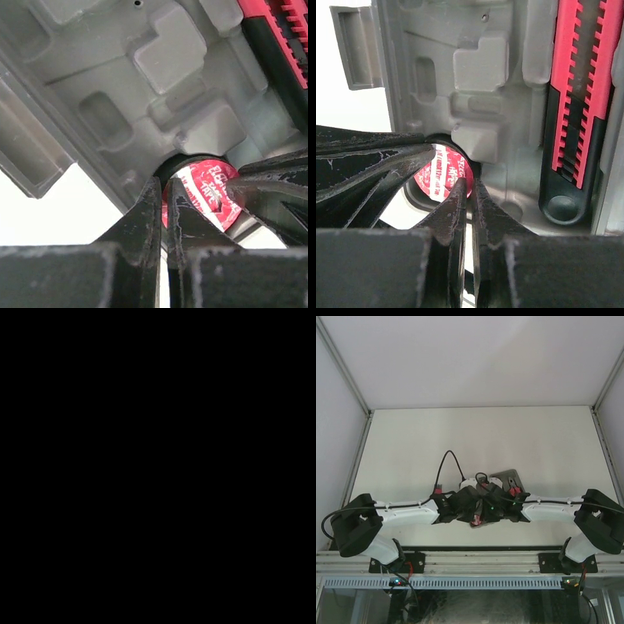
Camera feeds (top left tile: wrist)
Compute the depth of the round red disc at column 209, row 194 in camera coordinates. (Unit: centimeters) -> 14.8 centimeters
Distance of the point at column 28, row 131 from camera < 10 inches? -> Yes
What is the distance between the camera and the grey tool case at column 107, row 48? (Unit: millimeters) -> 131 millimeters
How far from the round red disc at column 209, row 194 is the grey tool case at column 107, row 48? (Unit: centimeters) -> 7.4 centimeters
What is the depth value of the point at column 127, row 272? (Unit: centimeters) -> 4.2 centimeters
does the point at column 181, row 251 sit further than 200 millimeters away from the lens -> No
